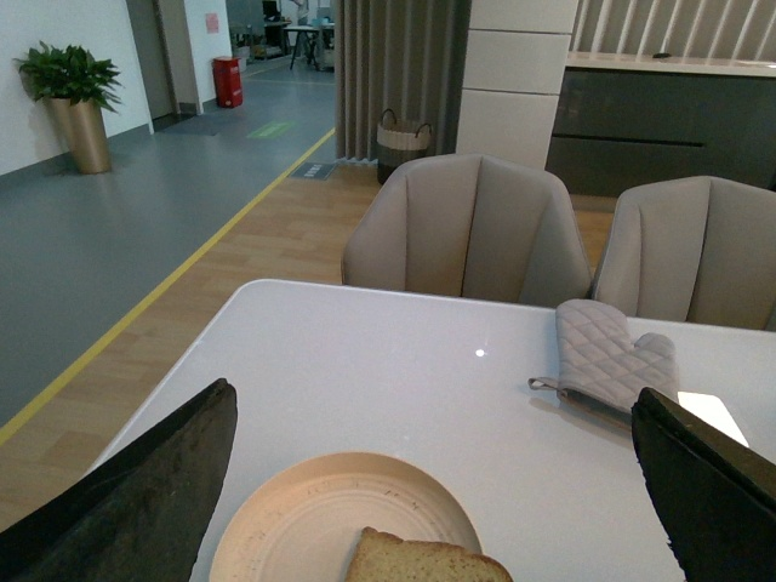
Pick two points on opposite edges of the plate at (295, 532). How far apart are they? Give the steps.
True span ≈ 20.4 cm
Edge pixels: (221, 541), (450, 494)
Span in the image = √((450 - 221)² + (541 - 494)²) = 234 px
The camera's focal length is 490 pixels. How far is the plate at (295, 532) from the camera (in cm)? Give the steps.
Distance from the camera = focal length × true span / span in the image = 490 × 20.4 / 234 = 42.7 cm
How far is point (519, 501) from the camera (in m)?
0.471
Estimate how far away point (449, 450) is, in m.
0.528
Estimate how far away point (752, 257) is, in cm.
84.3
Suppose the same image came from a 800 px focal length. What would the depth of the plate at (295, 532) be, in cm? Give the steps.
Distance from the camera = focal length × true span / span in the image = 800 × 20.4 / 234 = 69.7 cm
